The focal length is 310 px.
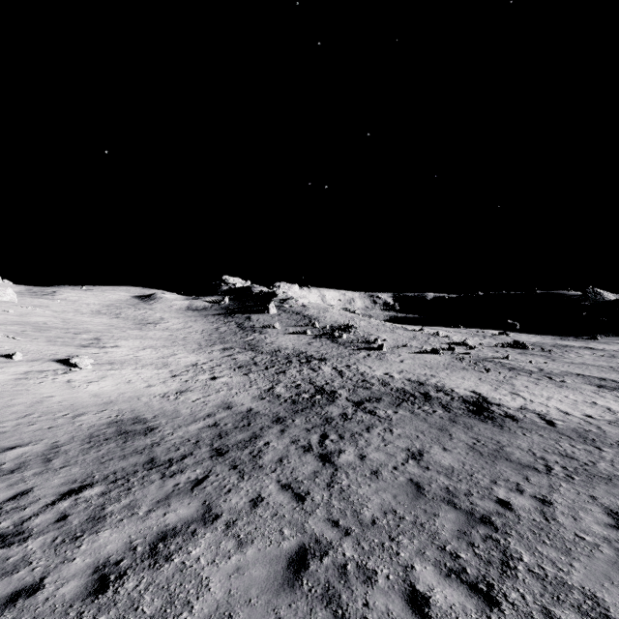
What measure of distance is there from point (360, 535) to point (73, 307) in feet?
252

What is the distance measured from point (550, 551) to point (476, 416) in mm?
10921

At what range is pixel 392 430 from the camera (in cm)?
1320

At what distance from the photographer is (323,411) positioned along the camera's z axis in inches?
655

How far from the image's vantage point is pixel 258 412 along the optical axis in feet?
54.1

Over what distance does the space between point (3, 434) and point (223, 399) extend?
9.75 metres

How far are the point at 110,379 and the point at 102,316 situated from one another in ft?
160

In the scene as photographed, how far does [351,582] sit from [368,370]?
25601 mm

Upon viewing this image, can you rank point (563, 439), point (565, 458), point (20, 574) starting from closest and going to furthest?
point (20, 574), point (565, 458), point (563, 439)

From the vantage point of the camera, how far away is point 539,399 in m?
20.0

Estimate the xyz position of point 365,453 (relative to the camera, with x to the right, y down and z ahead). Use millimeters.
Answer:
(1913, 4942, 10648)

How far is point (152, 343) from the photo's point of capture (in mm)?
41219

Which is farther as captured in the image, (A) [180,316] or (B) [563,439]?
(A) [180,316]

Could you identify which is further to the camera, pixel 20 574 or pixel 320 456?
pixel 320 456

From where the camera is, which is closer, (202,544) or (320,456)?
(202,544)

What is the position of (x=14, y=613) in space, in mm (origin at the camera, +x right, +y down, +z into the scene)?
(-4070, 4204, 4277)

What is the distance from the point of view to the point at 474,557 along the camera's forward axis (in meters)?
5.44

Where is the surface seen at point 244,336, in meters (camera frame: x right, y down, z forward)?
(-11.90, 4.85, 56.44)

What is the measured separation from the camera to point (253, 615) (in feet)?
13.9

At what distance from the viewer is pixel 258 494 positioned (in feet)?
25.5

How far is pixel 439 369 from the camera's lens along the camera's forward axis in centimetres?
3131

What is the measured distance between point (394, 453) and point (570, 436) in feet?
26.2

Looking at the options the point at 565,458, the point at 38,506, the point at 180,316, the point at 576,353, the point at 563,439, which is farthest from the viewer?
the point at 180,316
